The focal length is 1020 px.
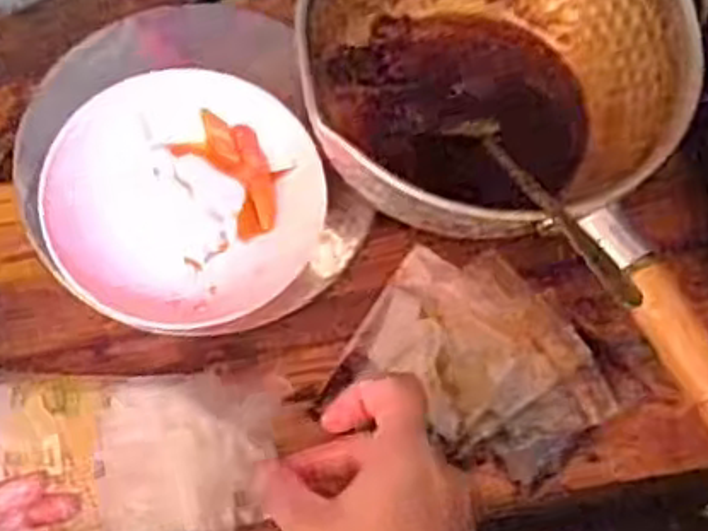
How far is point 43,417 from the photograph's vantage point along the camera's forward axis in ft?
1.485

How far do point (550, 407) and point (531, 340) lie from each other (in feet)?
0.108

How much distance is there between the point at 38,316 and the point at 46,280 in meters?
0.021

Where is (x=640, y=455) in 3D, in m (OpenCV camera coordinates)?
(0.134, 0.093, 0.511)

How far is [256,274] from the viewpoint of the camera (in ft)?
1.672

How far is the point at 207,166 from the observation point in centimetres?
52.8

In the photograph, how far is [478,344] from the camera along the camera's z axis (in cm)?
49.7

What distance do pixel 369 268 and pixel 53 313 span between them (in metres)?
0.161

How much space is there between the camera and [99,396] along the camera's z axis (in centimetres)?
46.4

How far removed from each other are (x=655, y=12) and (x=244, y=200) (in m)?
0.219

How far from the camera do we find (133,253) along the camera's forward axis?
50.6 centimetres

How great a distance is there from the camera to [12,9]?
562 millimetres

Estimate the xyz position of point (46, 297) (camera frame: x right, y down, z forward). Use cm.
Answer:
(-15.6, 1.6, 50.1)

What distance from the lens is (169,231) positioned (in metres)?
0.514

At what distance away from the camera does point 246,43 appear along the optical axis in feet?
2.263

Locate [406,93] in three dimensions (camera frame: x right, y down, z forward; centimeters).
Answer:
(2.4, -9.0, 58.0)

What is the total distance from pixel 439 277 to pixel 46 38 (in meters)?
0.268
